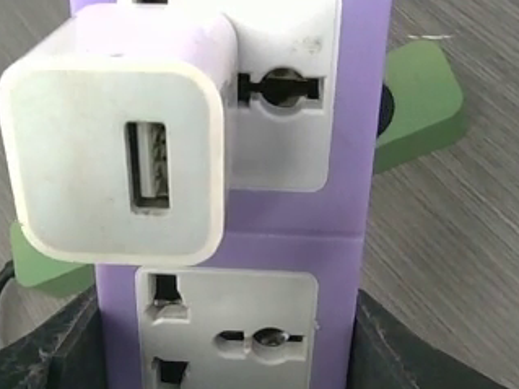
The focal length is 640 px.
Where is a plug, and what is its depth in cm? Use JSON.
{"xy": [117, 108], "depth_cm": 7.7}
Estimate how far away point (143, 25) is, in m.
0.086
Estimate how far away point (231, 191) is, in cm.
10.9
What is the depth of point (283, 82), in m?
0.104
